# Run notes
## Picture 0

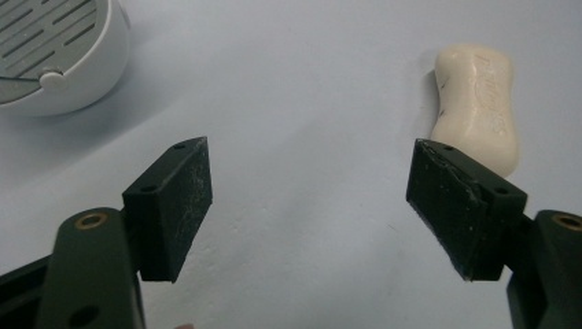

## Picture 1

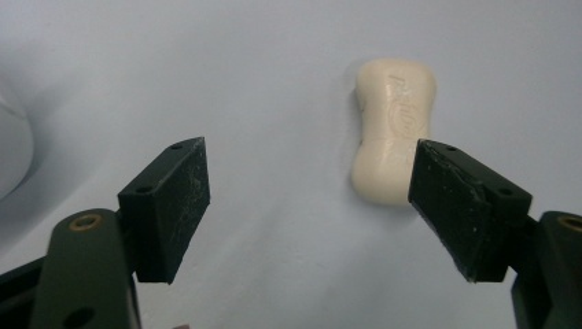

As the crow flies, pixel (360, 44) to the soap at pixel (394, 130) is 8.5cm.
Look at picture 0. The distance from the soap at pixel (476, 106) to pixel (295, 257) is 13.6cm.
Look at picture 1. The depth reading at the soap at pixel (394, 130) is 16.9cm.
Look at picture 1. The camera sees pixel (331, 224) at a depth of 18.5cm.
